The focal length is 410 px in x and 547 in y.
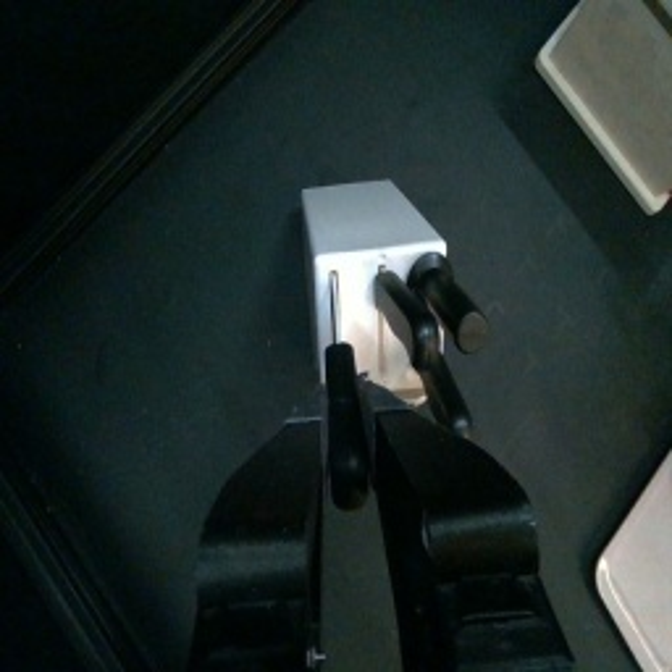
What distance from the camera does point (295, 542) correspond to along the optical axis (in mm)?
71

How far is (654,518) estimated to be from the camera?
0.33 metres

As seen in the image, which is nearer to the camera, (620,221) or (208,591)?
(208,591)

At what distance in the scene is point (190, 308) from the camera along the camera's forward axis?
1.095ft

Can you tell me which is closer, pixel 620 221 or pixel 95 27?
pixel 95 27

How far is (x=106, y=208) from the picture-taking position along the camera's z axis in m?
0.34

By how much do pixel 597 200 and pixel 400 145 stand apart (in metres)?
0.17

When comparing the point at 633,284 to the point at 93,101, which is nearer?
the point at 93,101

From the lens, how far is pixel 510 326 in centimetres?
33.9

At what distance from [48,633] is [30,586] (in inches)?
1.20

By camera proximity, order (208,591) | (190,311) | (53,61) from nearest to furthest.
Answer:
(208,591)
(53,61)
(190,311)

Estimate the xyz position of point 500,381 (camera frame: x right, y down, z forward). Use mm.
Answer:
(133, 26, 336)

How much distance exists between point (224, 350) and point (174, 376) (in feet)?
0.14

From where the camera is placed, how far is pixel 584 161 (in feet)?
1.15

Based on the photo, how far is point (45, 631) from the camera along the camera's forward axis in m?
0.31

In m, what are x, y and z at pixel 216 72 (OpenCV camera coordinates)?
(-0.099, -0.164, 0.334)

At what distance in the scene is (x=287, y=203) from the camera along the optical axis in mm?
341

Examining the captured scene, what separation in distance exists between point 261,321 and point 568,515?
10.85 inches

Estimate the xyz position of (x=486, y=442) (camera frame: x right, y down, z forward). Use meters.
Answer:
(0.121, 0.063, 0.333)

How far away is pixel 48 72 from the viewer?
0.25m

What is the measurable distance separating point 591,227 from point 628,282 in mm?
46

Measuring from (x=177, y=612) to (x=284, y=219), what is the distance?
250 mm

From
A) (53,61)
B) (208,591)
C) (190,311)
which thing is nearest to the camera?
(208,591)
